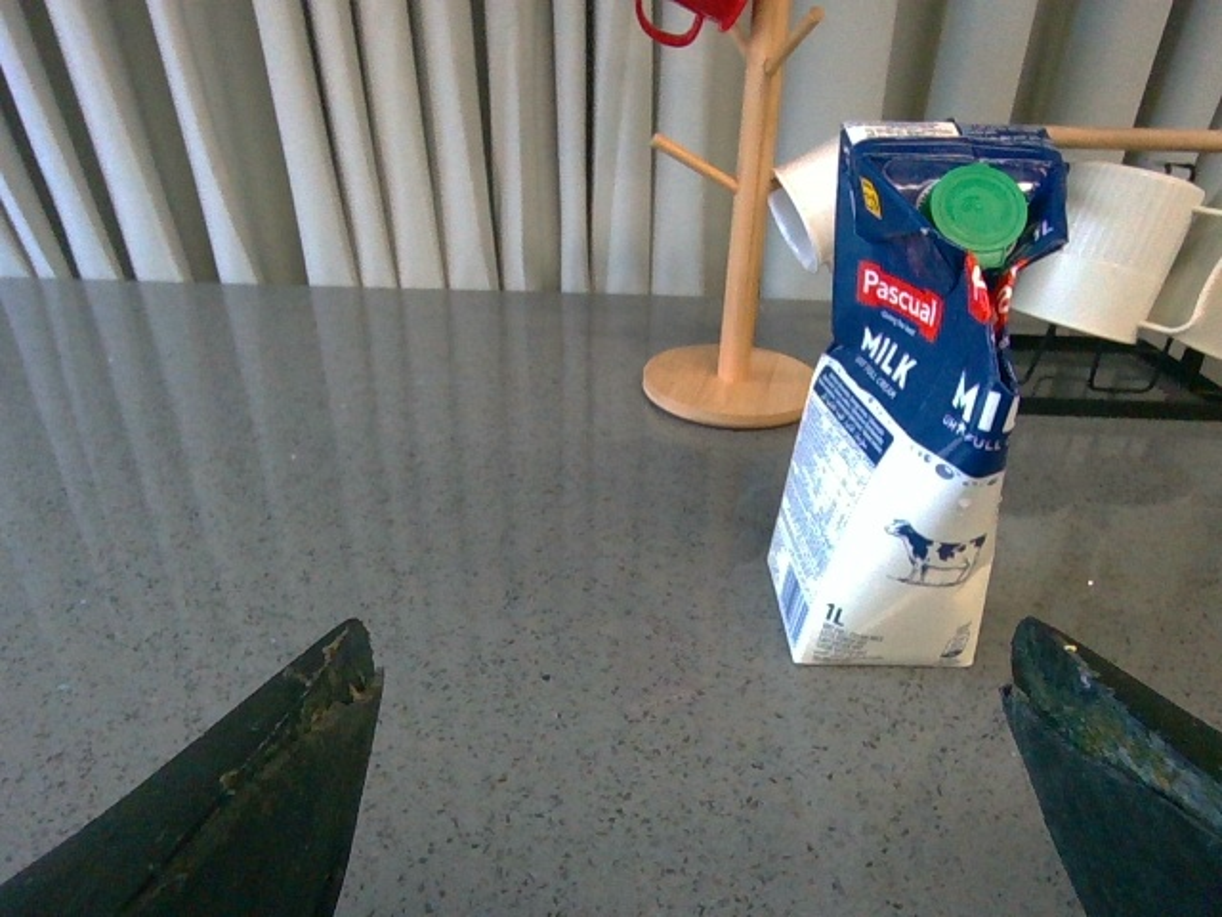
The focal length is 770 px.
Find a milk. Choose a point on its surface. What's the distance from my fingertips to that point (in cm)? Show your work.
Where the fingertips would meet: at (678, 631), depth ≈ 10.2 cm
Milk: at (917, 402), depth ≈ 25.0 cm
Ahead = object depth - fingertip depth = 25.0 - 10.2 = 14.8 cm
Right of the fingertips ≈ 9.2 cm
Down from the fingertips ≈ -4.4 cm
Distance = sqrt(ahead^2 + right^2 + down^2) = sqrt(14.8^2 + 9.2^2 + (-4.4)^2) = 18.0 cm
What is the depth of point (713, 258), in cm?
72.9
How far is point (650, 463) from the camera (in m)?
0.452
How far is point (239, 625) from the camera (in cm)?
31.7
